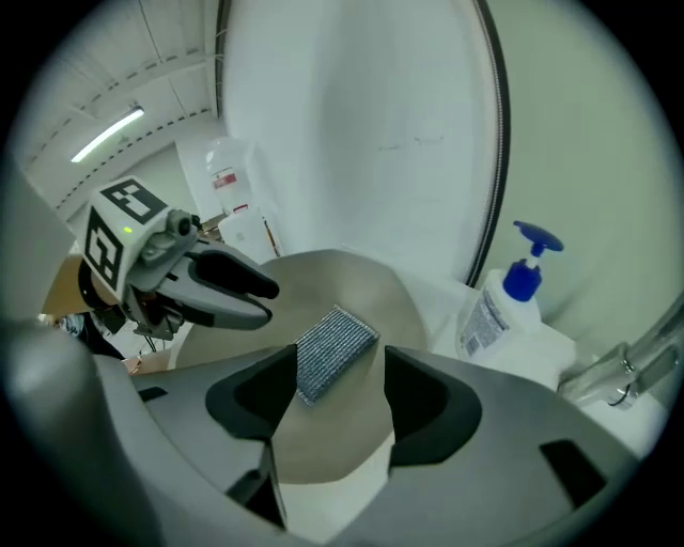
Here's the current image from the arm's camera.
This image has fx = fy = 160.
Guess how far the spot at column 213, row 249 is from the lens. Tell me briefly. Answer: Depth: 0.152 m.
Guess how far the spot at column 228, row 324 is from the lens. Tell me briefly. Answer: Depth: 0.120 m.
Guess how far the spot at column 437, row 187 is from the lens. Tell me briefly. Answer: Depth: 0.186 m.
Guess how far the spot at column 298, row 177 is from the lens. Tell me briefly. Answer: Depth: 0.522 m.
